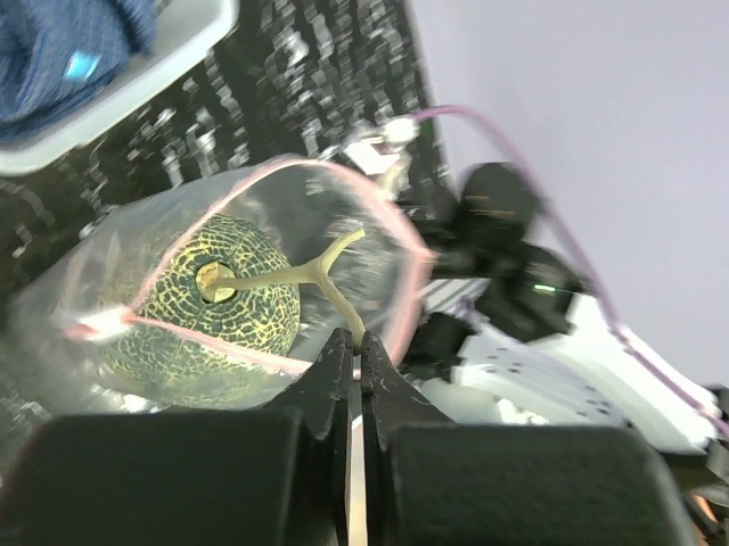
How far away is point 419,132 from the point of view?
749 millimetres

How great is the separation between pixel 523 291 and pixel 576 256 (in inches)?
16.42

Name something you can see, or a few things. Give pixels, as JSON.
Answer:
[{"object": "melon", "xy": [216, 302]}]

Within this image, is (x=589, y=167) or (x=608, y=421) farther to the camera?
(x=589, y=167)

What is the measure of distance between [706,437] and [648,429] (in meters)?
0.045

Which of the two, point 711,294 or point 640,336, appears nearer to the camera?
point 711,294

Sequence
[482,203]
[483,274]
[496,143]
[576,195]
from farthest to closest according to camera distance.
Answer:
1. [496,143]
2. [576,195]
3. [483,274]
4. [482,203]

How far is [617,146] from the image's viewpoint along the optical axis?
64.0 cm

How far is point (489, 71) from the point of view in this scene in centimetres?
72.3

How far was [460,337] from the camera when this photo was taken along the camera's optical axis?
0.576 m

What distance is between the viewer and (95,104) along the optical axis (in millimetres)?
341

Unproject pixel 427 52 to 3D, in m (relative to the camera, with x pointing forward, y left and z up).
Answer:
(0.761, -0.106, 0.387)

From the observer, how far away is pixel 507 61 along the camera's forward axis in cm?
69.9

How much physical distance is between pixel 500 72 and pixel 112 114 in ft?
1.944

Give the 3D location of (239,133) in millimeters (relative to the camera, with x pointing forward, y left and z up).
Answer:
(527, 151, 171)

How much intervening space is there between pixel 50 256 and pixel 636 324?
802 millimetres

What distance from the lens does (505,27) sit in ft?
2.237

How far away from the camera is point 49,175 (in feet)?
1.315
